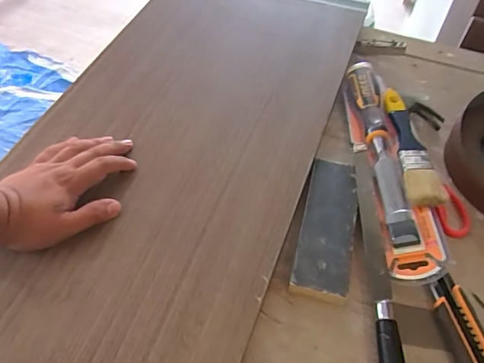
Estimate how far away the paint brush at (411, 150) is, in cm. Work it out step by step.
Opposite edges: (383, 92), (437, 205)
Actual span across the view ≈ 15.2 cm
Apparent span = √((437 − 383)² + (205 − 92)²) = 125 px
Focal length ≈ 450 px
Distance from the camera = focal length × actual span / apparent span = 450 × 15.2 / 125 = 54.7 cm
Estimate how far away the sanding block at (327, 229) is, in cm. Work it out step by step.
Opposite edges: (343, 163), (316, 297)
Actual span across the view ≈ 15.3 cm
Apparent span = √((343 − 316)² + (297 − 163)²) = 137 px
Distance from the camera = focal length × actual span / apparent span = 450 × 15.3 / 137 = 50.3 cm
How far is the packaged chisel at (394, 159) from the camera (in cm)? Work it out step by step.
Opposite edges: (369, 63), (429, 283)
Actual span across the view ≈ 27.5 cm
Apparent span = √((429 − 369)² + (283 − 63)²) = 228 px
Distance from the camera = focal length × actual span / apparent span = 450 × 27.5 / 228 = 54.3 cm
